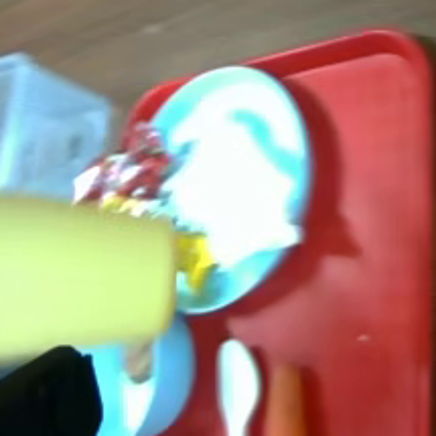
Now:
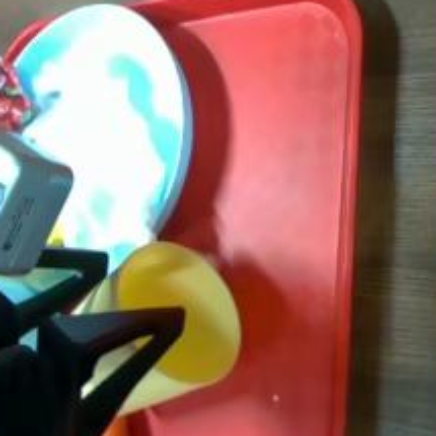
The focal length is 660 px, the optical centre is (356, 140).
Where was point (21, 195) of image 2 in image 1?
moved
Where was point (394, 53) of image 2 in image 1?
out of view
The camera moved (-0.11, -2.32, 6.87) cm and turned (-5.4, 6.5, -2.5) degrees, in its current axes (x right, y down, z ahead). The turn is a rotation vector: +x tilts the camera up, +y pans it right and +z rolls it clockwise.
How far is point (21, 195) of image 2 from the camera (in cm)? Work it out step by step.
Match in image 1: it moved, so can't triangulate
Depth ≈ 21.8 cm
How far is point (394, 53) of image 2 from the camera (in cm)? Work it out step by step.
Match in image 1: out of view, so can't triangulate
Depth ≈ 34.9 cm
